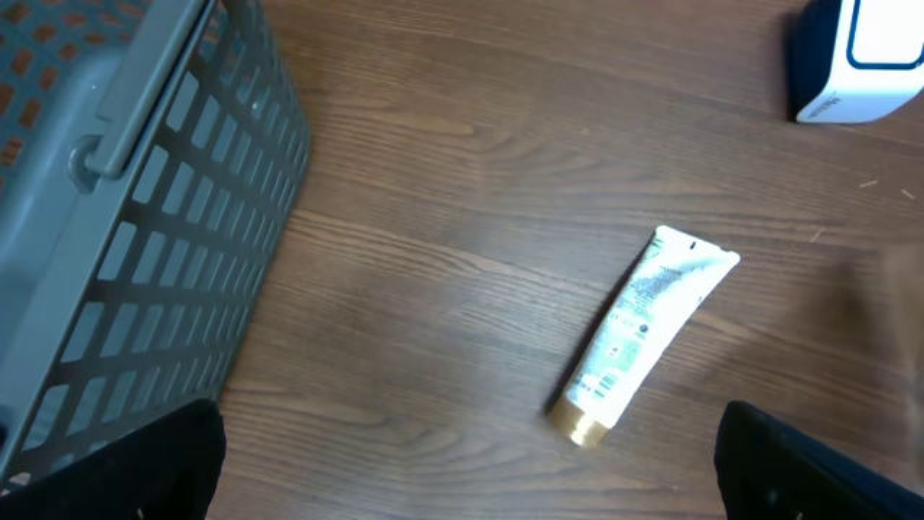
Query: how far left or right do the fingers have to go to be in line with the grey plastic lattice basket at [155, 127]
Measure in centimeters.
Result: 12.6 cm left
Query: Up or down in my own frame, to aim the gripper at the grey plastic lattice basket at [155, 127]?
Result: up
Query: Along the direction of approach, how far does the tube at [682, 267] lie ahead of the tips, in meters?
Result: roughly 0.295 m
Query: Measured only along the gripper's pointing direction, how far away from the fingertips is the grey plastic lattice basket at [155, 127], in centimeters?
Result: roughly 12.3 cm
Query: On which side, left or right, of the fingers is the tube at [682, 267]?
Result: right
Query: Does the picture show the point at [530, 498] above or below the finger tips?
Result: below
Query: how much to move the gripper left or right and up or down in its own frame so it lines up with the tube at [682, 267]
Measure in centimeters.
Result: 19.1 cm right, 11.3 cm down
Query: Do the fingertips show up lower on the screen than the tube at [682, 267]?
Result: yes
